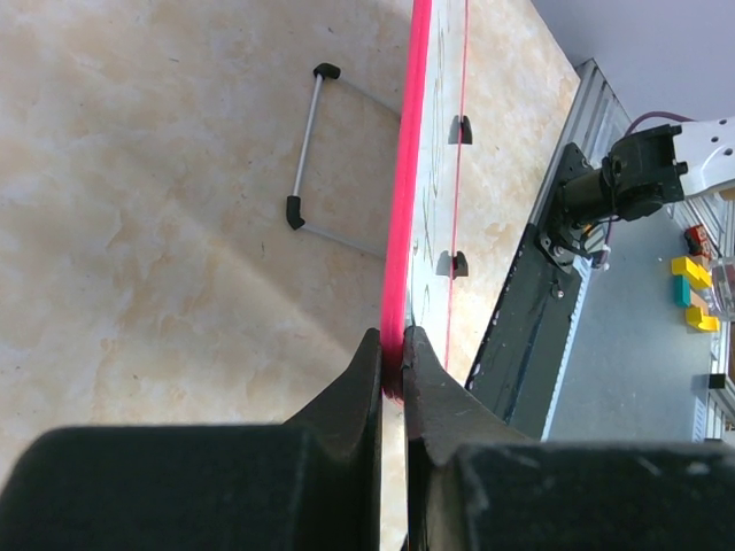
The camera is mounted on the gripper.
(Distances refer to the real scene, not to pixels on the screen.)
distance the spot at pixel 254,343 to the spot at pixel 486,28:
50.1cm
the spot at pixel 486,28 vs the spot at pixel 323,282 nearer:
the spot at pixel 323,282
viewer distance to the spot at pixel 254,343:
35.1cm
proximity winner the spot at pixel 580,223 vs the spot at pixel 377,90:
the spot at pixel 377,90
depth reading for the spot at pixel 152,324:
31.4cm
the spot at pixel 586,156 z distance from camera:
71.0cm
